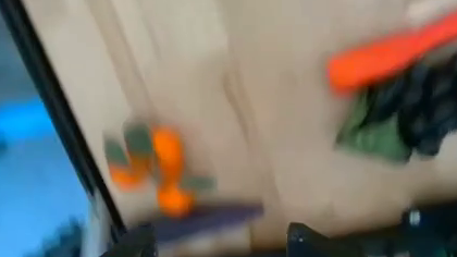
Scanning the image column by column from left to right, which do you reach first, the carrot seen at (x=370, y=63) or the leaf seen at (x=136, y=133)? -> the leaf
Which of the leaf or the carrot would a wiper moving upward from the image's bottom border reach sooner? -> the leaf
If the image's left-right axis were reversed, which side of the carrot would the leaf be on: right or left? -> right
